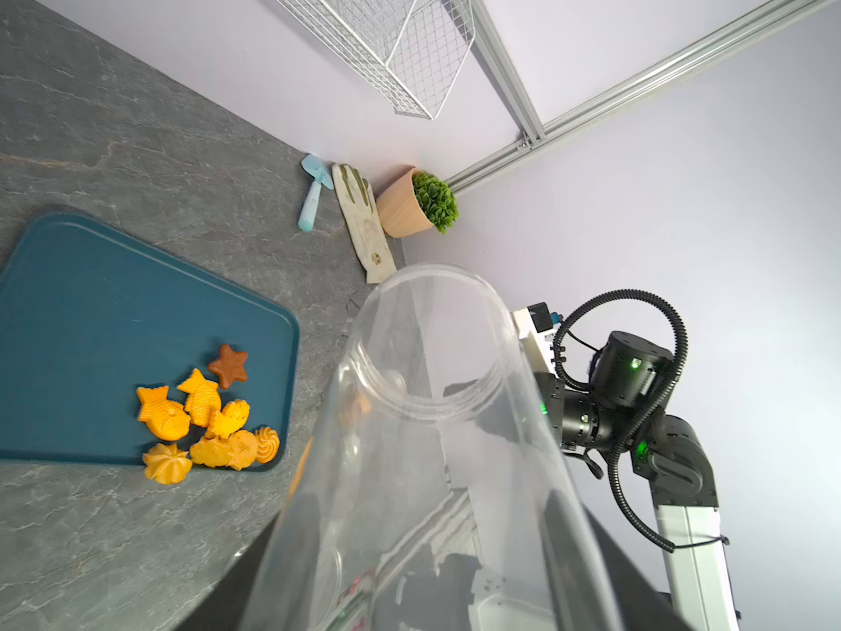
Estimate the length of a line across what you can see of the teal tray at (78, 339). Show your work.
Actual size ≈ 22.2 cm
Opposite edges: (107, 464), (121, 233)
Size in pixels = √((121 - 107)² + (464 - 233)²) = 231 px
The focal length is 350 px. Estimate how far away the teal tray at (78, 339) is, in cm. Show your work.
Distance from the camera = focal length · actual size / size in pixels = 350 · 22.2 / 231 = 33.6 cm
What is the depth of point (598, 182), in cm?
76.4
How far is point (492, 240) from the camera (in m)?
0.88
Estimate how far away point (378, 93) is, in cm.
61.7
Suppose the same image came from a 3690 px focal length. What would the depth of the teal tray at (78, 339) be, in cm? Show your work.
Distance from the camera = focal length · actual size / size in pixels = 3690 · 22.2 / 231 = 354.6 cm
